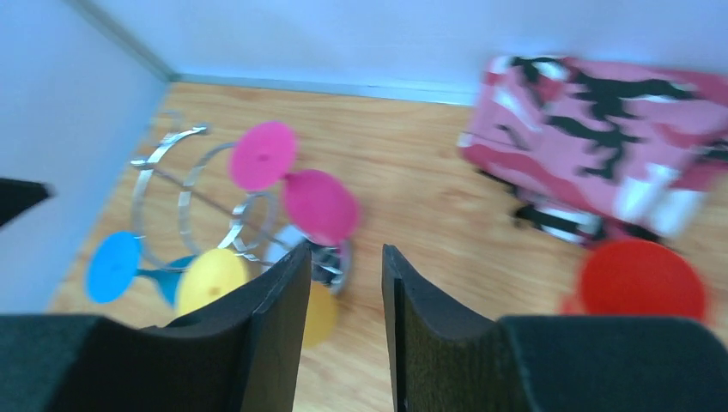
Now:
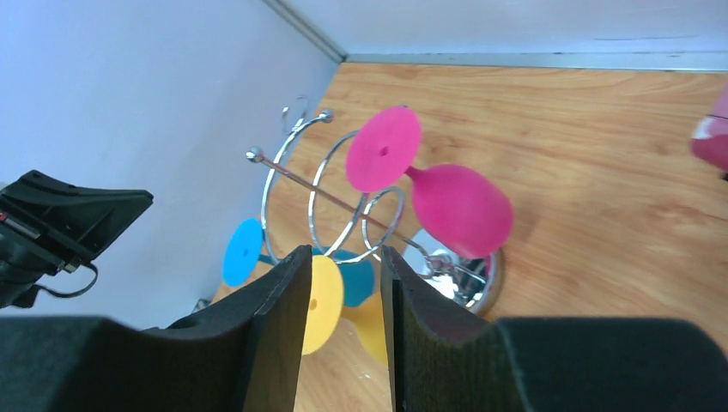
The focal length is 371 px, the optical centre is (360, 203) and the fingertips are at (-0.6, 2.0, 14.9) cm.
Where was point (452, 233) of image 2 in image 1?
[319, 226]
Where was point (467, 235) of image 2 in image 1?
[329, 225]
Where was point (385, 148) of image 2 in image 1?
[265, 154]
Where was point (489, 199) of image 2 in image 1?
[342, 196]
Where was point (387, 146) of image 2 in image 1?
[267, 153]
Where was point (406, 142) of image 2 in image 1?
[283, 150]
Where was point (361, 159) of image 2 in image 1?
[245, 164]
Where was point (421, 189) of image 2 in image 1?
[293, 190]
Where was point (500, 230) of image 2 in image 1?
[351, 219]
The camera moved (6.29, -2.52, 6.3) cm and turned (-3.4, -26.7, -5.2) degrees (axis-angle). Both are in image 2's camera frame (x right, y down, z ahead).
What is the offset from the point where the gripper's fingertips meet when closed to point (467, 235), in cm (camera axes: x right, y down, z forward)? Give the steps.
Match in image 1: (329, 225)
Lens distortion: small
With the camera's turn undone = (329, 225) rotated by (3.4, 26.7, 5.2) degrees = (508, 209)
Shift in x = 508 - 467 = 41 px
Pixels from centre = 508 - 360 = 148 px
Depth = (focal length · move right - pixels from centre · move ahead) / shift = (371 · 6.29 - 148 · 6.3) / 41 = (2333.59 - 932.4) / 41 = 1401.19 / 41 = 34.2 cm
Right of the camera = (x - centre x) · depth / focal length = (467 - 360) · 34.2 / 371 = 9.9 cm
Down from the camera = (y - centre y) · depth / focal length = (235 - 203) · 34.2 / 371 = 2.9 cm
From the fingertips = (right, down, depth) - fingertips = (9.9, 2.9, 34.2) - (-0.6, 2.0, 14.9) = (10.5, 0.9, 19.3) cm
Would closing now pinch that exact spot? no
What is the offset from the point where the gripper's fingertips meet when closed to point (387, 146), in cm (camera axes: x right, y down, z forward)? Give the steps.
Match in image 1: (267, 153)
Lens distortion: small
With the camera's turn undone = (267, 153) rotated by (3.4, 26.7, 5.2) degrees = (449, 130)
Shift in x = 449 - 387 = 62 px
Pixels from centre = 449 - 360 = 89 px
Depth = (focal length · move right - pixels from centre · move ahead) / shift = (371 · 6.29 - 89 · 6.3) / 62 = (2333.59 - 560.7) / 62 = 1772.89 / 62 = 28.6 cm
Right of the camera = (x - centre x) · depth / focal length = (387 - 360) · 28.6 / 371 = 2.1 cm
Down from the camera = (y - centre y) · depth / focal length = (146 - 203) · 28.6 / 371 = -4.4 cm
From the fingertips = (right, down, depth) - fingertips = (2.1, -4.4, 28.6) - (-0.6, 2.0, 14.9) = (2.7, -6.4, 13.7) cm
Would closing now pinch that exact spot? no
